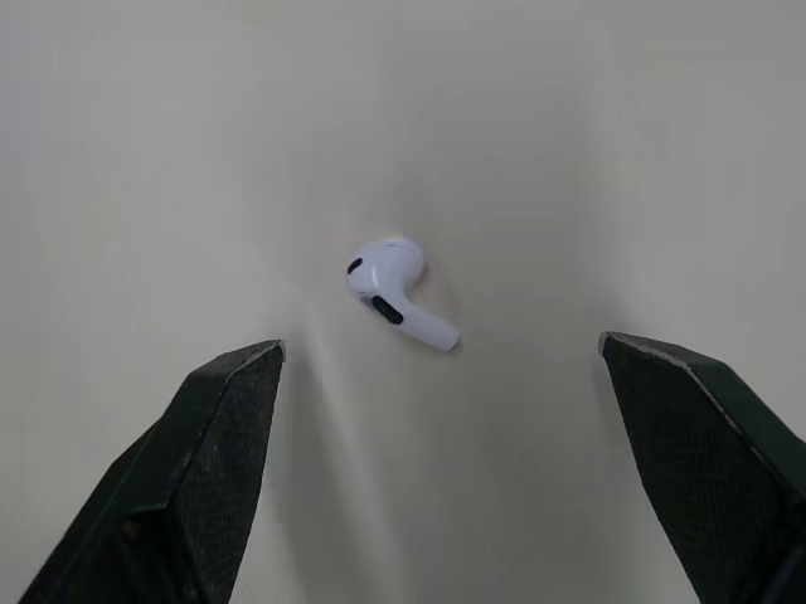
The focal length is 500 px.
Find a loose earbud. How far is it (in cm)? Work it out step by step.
Location: (397, 291)
Edges: (374, 242), (416, 340)
Size in the image = √((416 - 374)² + (340 - 242)²) = 107 px
Actual size ≈ 2.6 cm
Distance from the camera = focal length × actual size / size in the image = 500 × 2.6 / 107 = 12.1 cm
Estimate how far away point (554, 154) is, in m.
0.122
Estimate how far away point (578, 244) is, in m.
0.123
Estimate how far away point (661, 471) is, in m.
0.079
